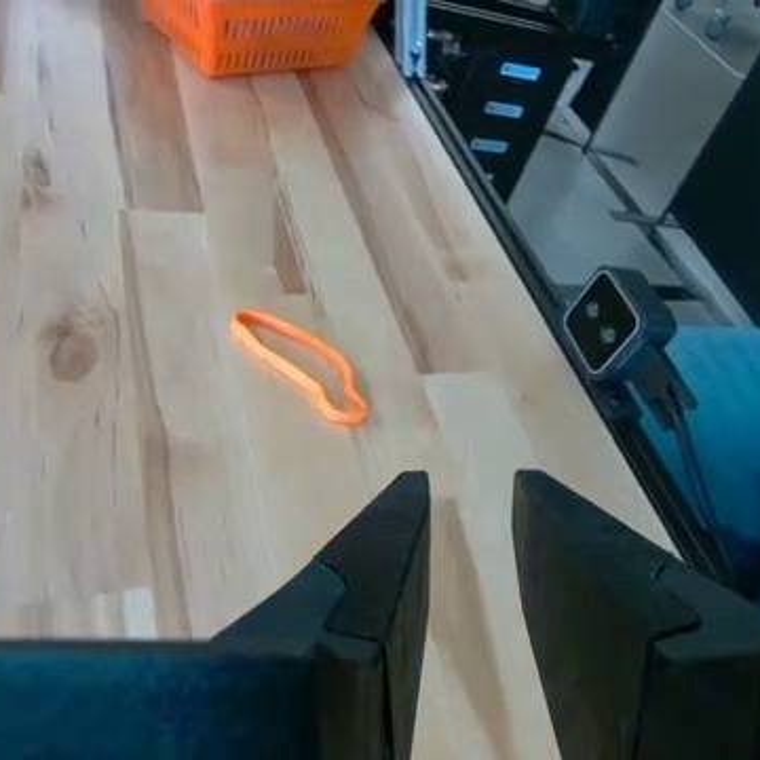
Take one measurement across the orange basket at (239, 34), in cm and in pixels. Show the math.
Actual size ≈ 13.8 cm
Opposite edges: (172, 38), (362, 38)
Apparent size = 362 - 172 = 190 px
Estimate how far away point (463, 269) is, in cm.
40.8
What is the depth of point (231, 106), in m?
0.449
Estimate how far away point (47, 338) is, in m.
0.286
